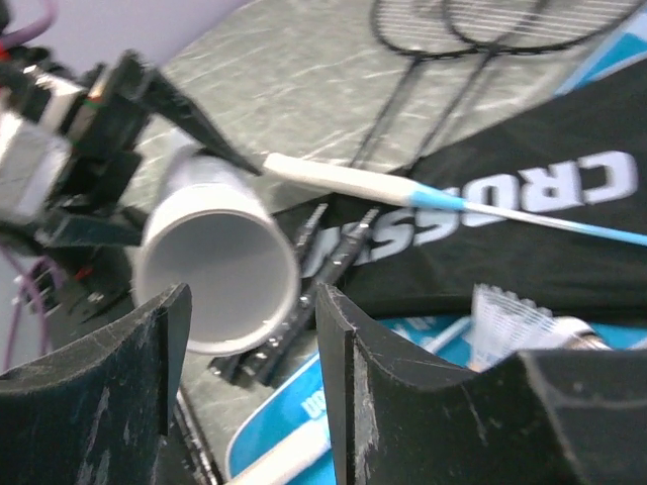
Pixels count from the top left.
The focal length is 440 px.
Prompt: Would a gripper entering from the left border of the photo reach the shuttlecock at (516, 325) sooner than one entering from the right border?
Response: no

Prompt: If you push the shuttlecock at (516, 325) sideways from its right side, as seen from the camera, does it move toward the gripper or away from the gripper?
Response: toward the gripper

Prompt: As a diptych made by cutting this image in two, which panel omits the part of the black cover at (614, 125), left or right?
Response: left

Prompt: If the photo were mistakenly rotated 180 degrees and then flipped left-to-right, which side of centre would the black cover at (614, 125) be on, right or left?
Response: right

